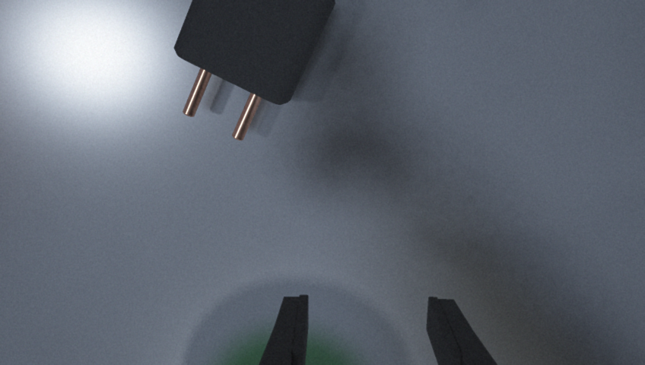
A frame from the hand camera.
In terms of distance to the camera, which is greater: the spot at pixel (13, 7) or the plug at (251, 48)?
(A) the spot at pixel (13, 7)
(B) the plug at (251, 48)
(A)

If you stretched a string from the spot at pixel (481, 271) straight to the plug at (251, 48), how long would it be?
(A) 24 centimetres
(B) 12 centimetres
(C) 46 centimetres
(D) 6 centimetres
(B)

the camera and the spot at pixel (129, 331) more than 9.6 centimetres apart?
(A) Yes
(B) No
(A)

